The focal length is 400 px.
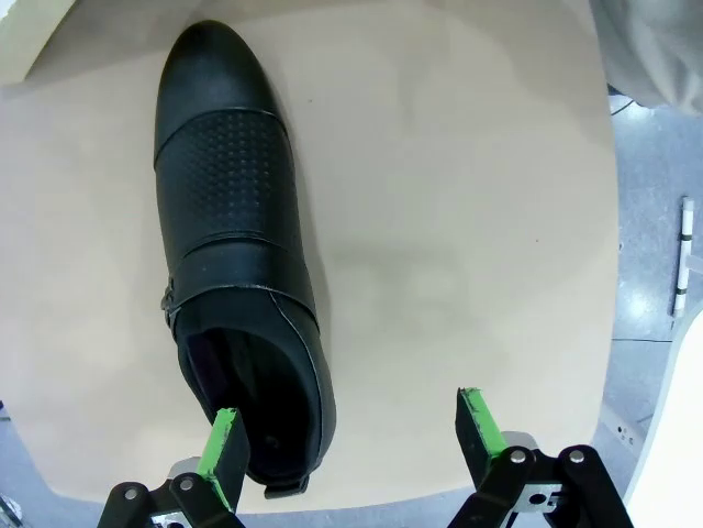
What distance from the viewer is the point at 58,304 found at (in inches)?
10.38

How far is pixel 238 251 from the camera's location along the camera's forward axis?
0.570 ft

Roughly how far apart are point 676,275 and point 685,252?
0.345 feet

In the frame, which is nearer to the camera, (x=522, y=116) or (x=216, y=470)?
(x=216, y=470)

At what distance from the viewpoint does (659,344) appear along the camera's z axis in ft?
4.242

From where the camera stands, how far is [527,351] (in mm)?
285

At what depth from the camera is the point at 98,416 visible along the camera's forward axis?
0.291 metres

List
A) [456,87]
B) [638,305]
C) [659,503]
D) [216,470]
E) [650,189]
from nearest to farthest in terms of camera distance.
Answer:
[216,470], [456,87], [659,503], [650,189], [638,305]

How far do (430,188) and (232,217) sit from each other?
131 mm

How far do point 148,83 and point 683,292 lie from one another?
5.898 ft

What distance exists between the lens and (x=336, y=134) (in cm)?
24.1

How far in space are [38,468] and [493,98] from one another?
56.7 cm

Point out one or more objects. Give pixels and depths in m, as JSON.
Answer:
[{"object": "shoe", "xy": [237, 265], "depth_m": 0.171}]

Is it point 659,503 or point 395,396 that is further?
point 659,503

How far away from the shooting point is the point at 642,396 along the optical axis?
134.8 cm

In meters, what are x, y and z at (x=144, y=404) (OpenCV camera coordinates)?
(-0.170, 0.107, 0.287)

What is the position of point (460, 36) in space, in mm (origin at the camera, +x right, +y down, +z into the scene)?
(72, -156, 225)

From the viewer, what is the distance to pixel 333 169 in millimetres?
246
